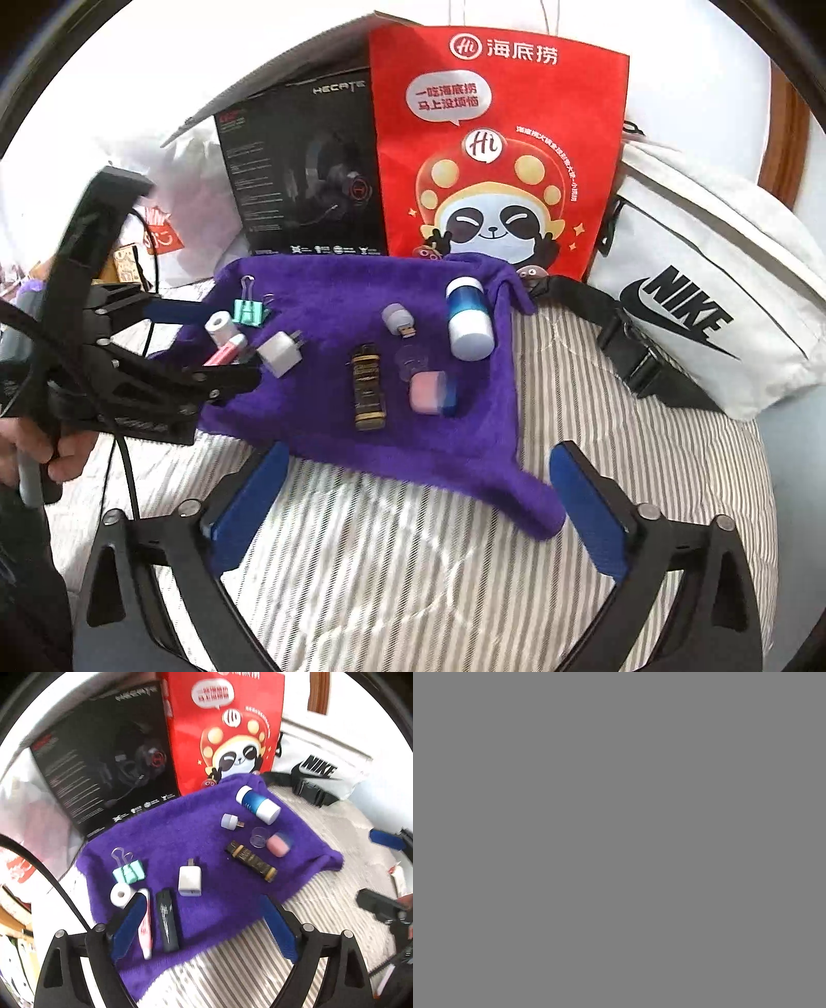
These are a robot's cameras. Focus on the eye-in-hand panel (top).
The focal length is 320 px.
What depth does the camera see the black headset box located at (304, 171) at?
A: 15.7 centimeters
B: 29.7 centimeters
C: 8.3 centimeters
D: 4.4 centimeters

B

I'm checking: the red panda bag located at (495, 155) further than 14 centimeters from the camera?
A: No
B: Yes

B

Would the USB light located at (397, 319) be more than 20 centimeters from the camera in this shot?
A: Yes
B: No

A

Tell me how far into the scene the black-gold lighter located at (367, 385) sits, measured from the camera.
A: 24.4 centimeters
B: 36.9 centimeters

A

camera to the spot at pixel (672, 318) distance pls
A: 23.0 centimeters
B: 11.4 centimeters
C: 94.2 centimeters
D: 46.6 centimeters

A

Looking at this photo, what's the depth of the spot at pixel (464, 120)?
A: 2.2 centimeters
B: 10.4 centimeters
C: 4.8 centimeters
D: 22.5 centimeters

D

distance the USB light located at (397, 319) and the black headset box located at (304, 171)
A: 10.3 centimeters
B: 20.5 centimeters
C: 5.2 centimeters

B

